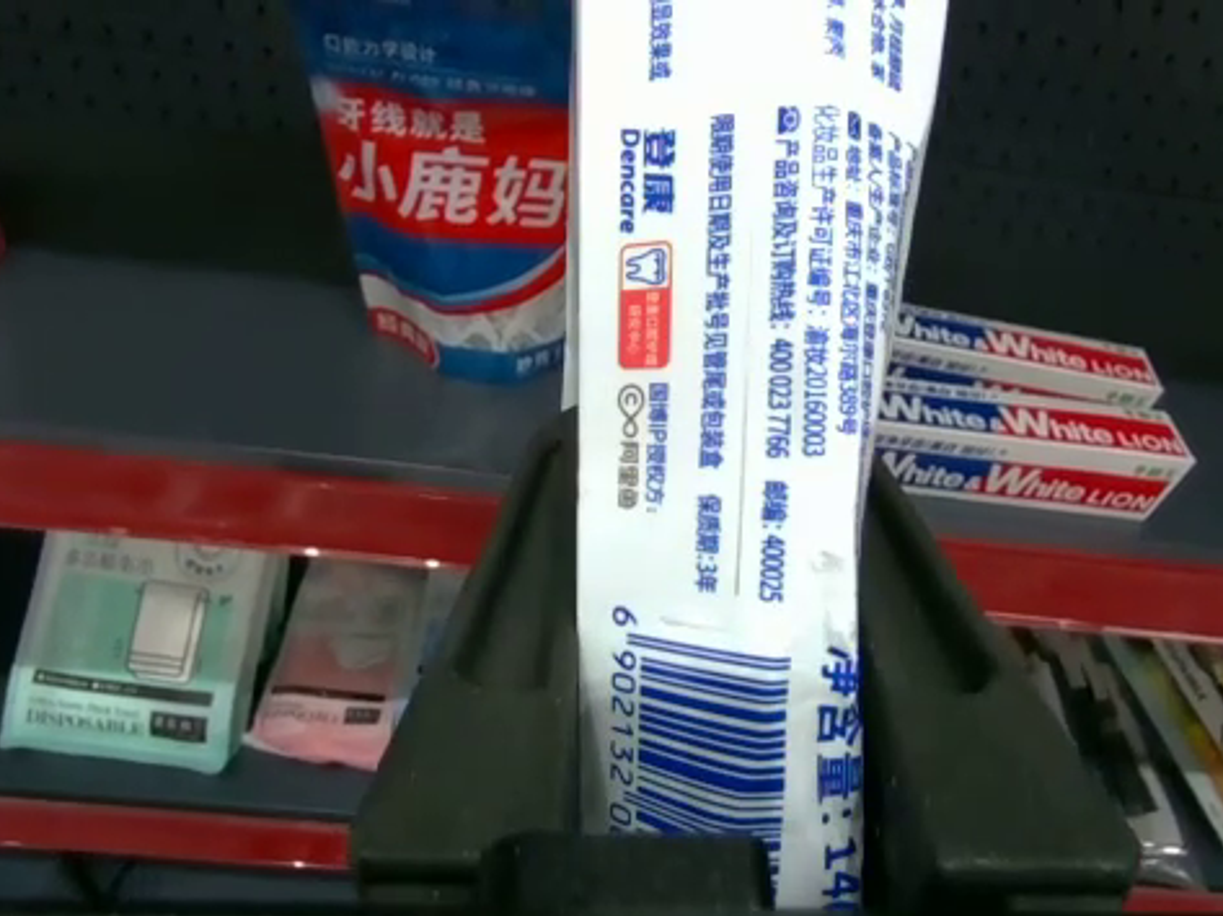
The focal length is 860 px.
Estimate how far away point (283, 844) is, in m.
0.693
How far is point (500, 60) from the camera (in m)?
0.333
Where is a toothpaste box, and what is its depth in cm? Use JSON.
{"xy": [1058, 454], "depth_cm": 39.3}
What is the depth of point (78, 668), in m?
0.685
